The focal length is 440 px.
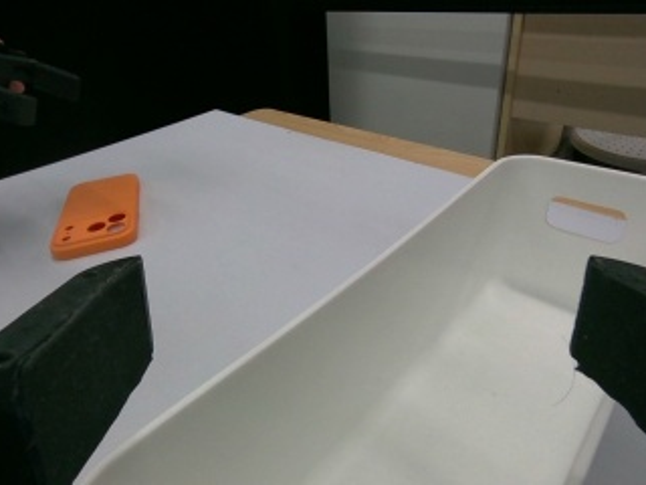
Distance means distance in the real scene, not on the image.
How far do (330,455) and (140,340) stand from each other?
0.146 metres

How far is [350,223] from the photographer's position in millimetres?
395

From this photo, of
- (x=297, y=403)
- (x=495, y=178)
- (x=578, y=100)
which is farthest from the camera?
(x=578, y=100)

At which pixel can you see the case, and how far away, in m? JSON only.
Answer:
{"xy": [95, 215], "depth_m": 0.428}

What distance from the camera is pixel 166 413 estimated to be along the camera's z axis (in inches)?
5.00

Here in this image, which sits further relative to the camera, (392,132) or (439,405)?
(392,132)

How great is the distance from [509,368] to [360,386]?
9.3 cm

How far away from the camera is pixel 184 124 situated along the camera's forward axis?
69.7 centimetres

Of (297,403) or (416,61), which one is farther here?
(416,61)

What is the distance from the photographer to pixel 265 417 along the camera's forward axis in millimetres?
160

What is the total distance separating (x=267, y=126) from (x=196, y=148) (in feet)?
0.377

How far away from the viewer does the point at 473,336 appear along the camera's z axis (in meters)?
0.267

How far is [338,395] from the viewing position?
0.639 feet

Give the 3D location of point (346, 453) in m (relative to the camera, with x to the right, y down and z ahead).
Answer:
(0.011, 0.100, 0.208)

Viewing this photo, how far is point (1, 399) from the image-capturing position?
0.182 ft

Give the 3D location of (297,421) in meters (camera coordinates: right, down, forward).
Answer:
(-0.010, 0.072, 0.177)

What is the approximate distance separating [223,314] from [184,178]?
0.256 m

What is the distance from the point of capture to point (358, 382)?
8.09 inches
